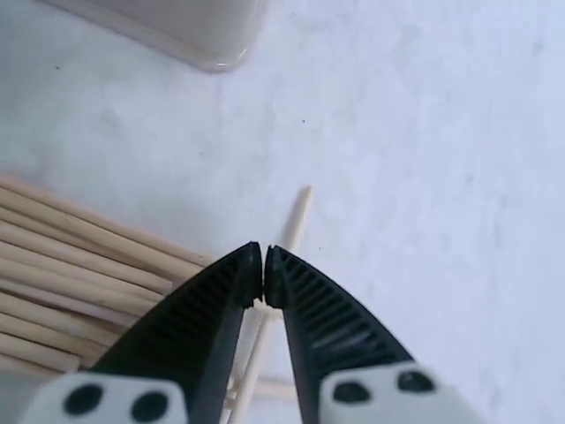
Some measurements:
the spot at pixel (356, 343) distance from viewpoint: 4 inches
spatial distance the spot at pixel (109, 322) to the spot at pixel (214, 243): 2 inches
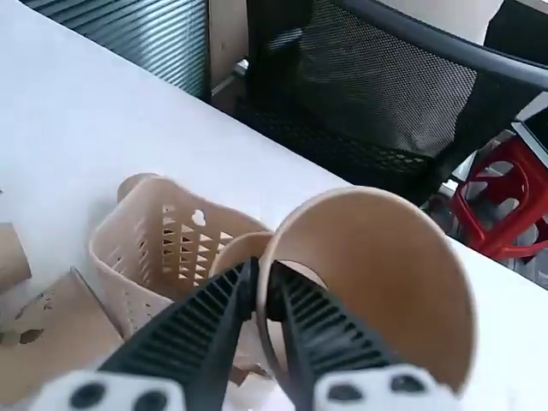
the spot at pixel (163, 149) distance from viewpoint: 18 inches
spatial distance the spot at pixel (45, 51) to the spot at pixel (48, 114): 5 inches
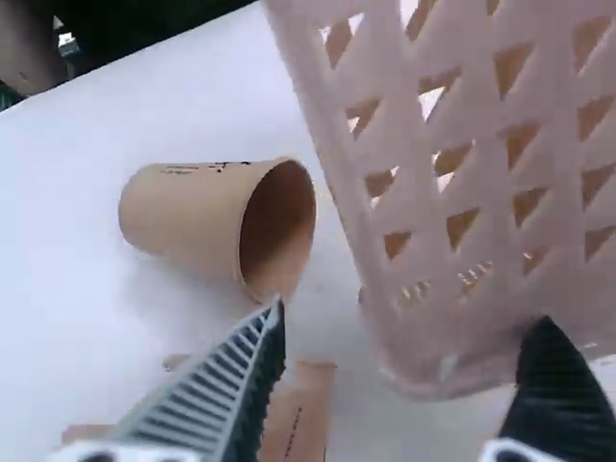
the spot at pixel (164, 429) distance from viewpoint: 3 inches
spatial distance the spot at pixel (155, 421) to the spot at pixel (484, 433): 5 inches
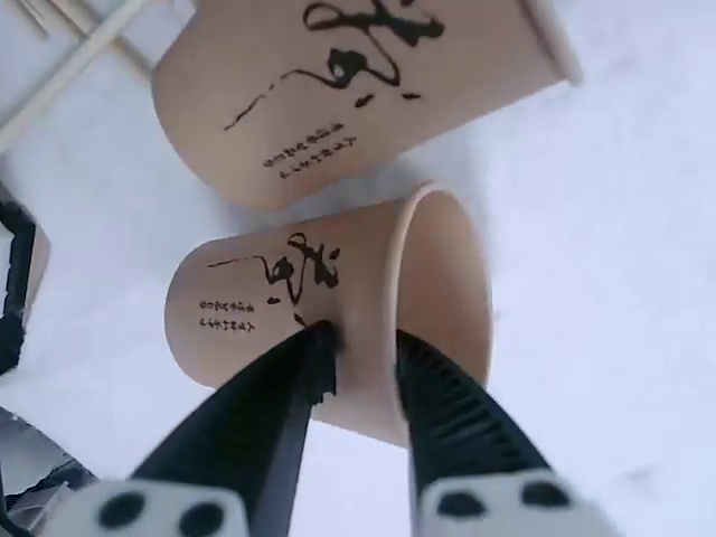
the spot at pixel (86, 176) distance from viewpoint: 8 inches
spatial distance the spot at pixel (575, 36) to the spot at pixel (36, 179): 9 inches
